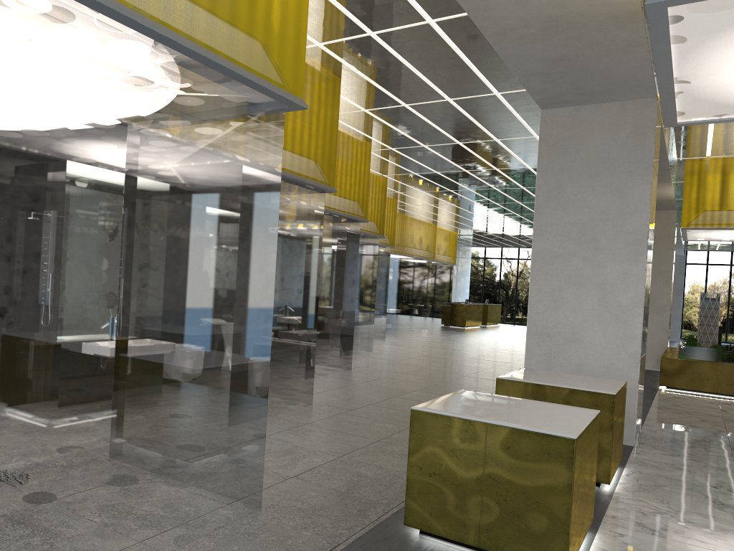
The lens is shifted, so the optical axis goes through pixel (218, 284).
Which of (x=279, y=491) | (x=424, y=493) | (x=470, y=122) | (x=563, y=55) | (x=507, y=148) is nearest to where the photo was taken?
(x=424, y=493)

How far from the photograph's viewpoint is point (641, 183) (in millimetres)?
9449

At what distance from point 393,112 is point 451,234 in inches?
1044

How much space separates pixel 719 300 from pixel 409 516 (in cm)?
1698

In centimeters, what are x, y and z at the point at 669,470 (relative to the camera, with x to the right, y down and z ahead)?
(601, 248, 817)

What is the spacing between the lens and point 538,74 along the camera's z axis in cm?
870

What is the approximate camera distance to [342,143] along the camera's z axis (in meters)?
14.6

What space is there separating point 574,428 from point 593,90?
656 cm

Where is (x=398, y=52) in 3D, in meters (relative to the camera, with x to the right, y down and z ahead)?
(2.85, -3.65, 9.62)

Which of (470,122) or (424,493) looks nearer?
(424,493)

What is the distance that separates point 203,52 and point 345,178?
10.7 m

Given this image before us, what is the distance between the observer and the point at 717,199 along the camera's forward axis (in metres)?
15.0

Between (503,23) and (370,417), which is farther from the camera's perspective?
(370,417)

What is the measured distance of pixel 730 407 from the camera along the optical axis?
45.2 feet

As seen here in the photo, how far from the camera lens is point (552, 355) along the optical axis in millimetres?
10140

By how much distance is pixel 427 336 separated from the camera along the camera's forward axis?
29568 mm

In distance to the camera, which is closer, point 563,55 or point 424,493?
point 424,493

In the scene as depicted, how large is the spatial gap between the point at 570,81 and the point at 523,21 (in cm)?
243

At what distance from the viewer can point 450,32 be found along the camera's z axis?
8.76 meters

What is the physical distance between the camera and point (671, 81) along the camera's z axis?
528cm

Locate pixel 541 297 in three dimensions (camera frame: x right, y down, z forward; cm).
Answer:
(542, 21, 1026)

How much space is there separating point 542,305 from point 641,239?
1728 mm

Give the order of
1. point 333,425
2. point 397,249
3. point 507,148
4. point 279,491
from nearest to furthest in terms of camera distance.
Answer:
point 279,491, point 333,425, point 507,148, point 397,249
